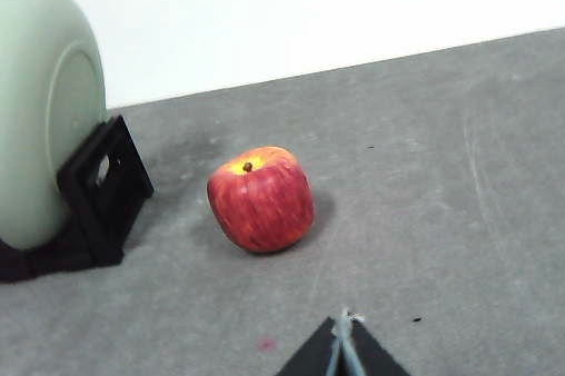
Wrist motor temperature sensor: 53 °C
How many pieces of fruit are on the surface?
There is one piece of fruit on the surface.

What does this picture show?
A red and yellow apple sits on a grey surface, with a pale green dish in a black stand to its left and the tip of a gripper at the bottom edge.

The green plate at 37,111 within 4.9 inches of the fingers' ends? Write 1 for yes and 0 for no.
0

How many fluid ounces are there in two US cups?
There are 16 US fluid ounces in two US cups.

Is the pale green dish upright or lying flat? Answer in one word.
Upright

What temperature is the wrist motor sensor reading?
53 °C

